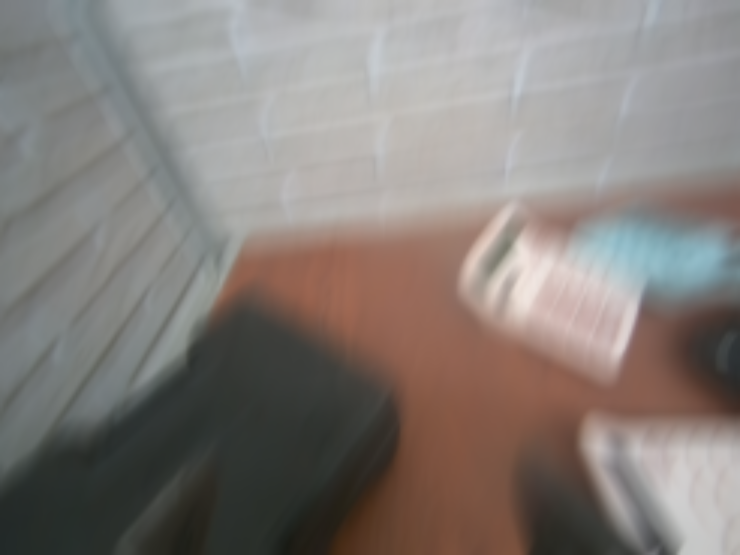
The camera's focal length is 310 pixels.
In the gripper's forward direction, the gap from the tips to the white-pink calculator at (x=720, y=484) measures 5 centimetres.
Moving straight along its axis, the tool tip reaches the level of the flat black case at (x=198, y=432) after 8 centimetres.
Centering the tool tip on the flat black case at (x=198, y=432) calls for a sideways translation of 11 centimetres to the left.
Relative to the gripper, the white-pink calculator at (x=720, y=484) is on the right.
